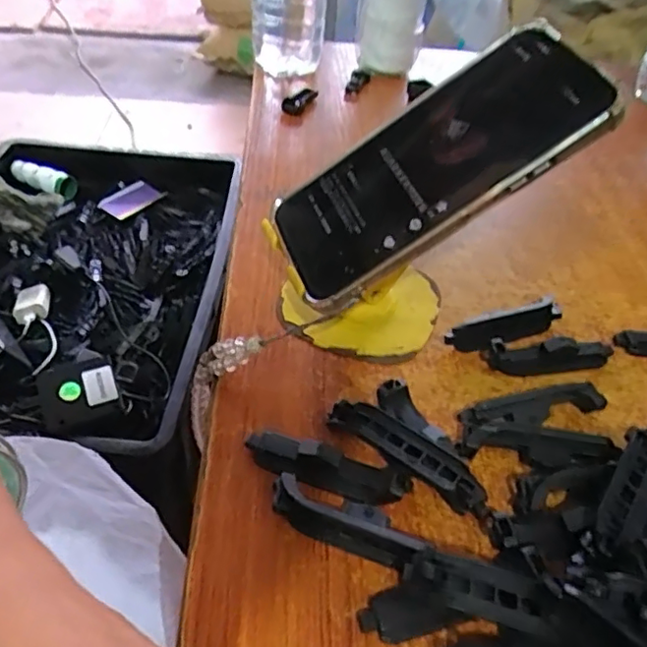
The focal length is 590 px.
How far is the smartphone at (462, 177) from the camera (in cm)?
29.2
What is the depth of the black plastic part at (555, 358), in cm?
32.9
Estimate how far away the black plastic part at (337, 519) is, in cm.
24.8
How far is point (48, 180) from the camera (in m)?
0.963
